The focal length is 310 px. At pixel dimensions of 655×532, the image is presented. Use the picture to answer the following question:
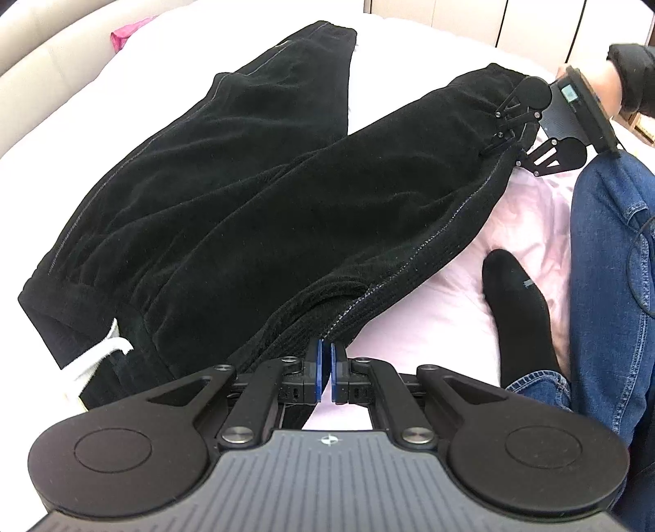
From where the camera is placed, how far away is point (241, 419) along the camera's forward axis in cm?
6.8

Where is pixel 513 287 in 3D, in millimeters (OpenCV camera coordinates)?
(204, 14, 297)

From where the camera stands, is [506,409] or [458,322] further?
[458,322]

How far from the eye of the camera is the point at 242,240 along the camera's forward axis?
0.284 meters

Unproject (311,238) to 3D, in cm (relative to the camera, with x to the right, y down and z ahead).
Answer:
(-1.7, -3.5, 29.9)

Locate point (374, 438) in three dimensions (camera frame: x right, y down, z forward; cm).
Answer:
(1.0, 3.7, 6.1)

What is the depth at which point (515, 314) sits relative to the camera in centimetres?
29.1

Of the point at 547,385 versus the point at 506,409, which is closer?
the point at 506,409

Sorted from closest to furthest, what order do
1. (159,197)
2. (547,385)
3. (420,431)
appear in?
(420,431), (547,385), (159,197)

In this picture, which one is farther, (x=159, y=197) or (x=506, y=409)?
(x=159, y=197)

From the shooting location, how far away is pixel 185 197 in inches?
12.98

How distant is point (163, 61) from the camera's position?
0.547 m

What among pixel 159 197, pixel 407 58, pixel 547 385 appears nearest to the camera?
pixel 547 385

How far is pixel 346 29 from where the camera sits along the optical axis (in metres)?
0.610

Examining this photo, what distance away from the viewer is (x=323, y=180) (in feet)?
1.052

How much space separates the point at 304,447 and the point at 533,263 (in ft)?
1.233

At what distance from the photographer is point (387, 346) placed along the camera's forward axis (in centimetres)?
28.2

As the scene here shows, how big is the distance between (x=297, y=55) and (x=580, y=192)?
0.568m

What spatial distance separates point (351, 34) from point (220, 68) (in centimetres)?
33.4

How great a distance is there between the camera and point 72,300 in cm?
25.5

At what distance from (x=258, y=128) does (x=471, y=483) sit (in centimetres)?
42.2

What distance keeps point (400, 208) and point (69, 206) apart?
52.4 centimetres

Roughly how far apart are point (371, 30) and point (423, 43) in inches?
6.64
